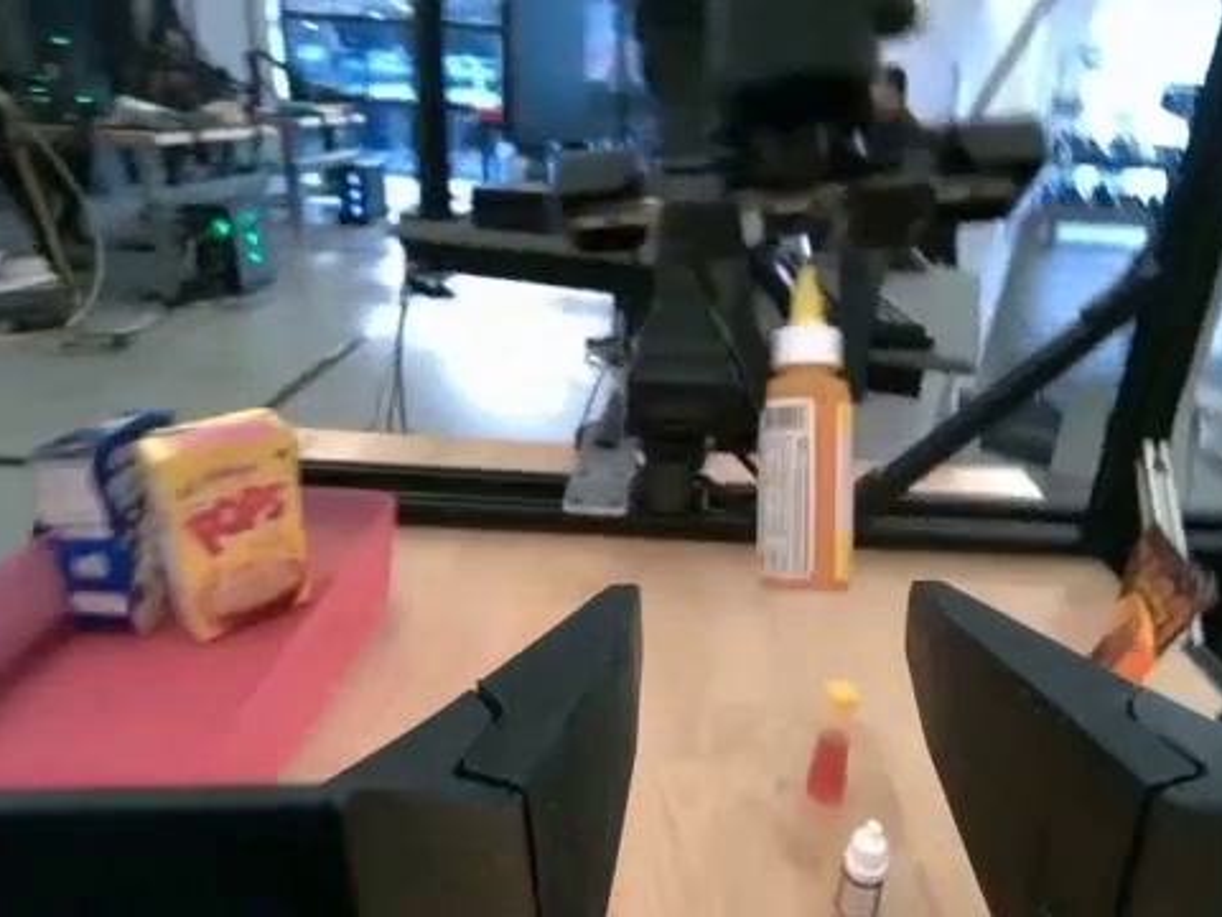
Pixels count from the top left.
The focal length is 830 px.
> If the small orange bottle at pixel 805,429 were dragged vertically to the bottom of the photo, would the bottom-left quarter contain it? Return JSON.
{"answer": "no"}
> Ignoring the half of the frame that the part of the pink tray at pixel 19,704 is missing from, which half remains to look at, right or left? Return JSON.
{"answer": "left"}
